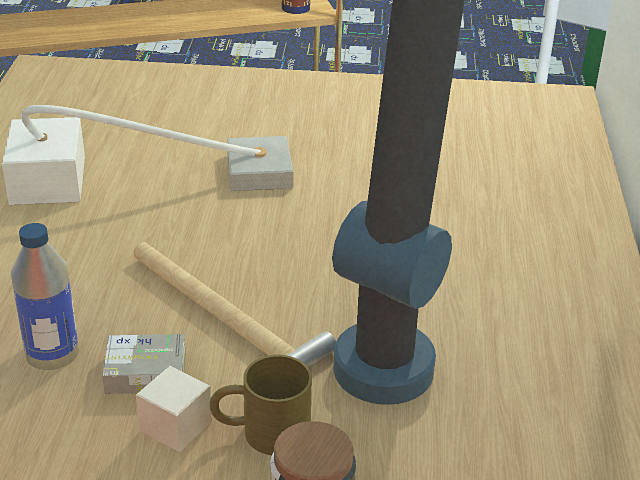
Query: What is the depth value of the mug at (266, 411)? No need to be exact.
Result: 1.1 metres
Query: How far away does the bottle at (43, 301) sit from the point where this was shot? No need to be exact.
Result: 1.2 metres
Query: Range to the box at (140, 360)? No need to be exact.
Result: 1.2 metres
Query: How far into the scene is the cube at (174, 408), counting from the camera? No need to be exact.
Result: 1.1 metres
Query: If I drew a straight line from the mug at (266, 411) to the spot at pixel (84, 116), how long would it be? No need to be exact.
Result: 0.6 metres
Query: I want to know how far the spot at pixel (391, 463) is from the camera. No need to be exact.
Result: 1.2 metres
